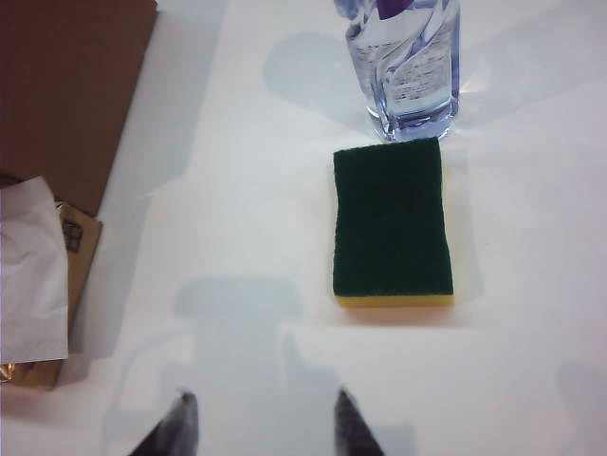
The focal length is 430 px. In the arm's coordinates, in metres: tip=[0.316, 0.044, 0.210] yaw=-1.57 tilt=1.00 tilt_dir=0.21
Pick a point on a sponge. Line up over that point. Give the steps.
Sponge: at (391, 221)
Where the gripper would land: (388, 412)
Offset right in the image ~ 0.012 m
Offset up in the image ~ 0.108 m
Image right, in the arm's axes = (cos(yaw), sin(yaw)) = (cos(-1.57), sin(-1.57)) = (0.001, -1.000)
Image up, in the arm's axes = (-sin(yaw), cos(yaw)) = (1.000, 0.001)
Move = offset right * image right + offset up * image up = 0.012 * (0.001, -1.000) + 0.108 * (1.000, 0.001) = (0.108, -0.012) m
New position = tip + move = (0.316, 0.044) + (0.108, -0.012) = (0.424, 0.032) m
Distance to move = sqrt(0.108**2 + (-0.012)**2) = 0.109 m
Lined up before moving (within 0.02 m)? 0.109 >= 0.02, so no
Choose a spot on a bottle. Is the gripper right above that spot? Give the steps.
Bottle: at (407, 66)
Where the gripper would land: (388, 412)
Offset right in the image ~ 0.032 m
Offset up in the image ~ 0.176 m
Image right, in the arm's axes = (cos(yaw), sin(yaw)) = (cos(-1.57), sin(-1.57)) = (0.001, -1.000)
Image up, in the arm's axes = (-sin(yaw), cos(yaw)) = (1.000, 0.001)
Move = offset right * image right + offset up * image up = 0.032 * (0.001, -1.000) + 0.176 * (1.000, 0.001) = (0.176, -0.032) m
New position = tip + move = (0.316, 0.044) + (0.176, -0.032) = (0.492, 0.012) m
Distance to move = sqrt(0.176**2 + (-0.032)**2) = 0.179 m
Lined up (within 0.02 m)? 0.179 >= 0.02, so no
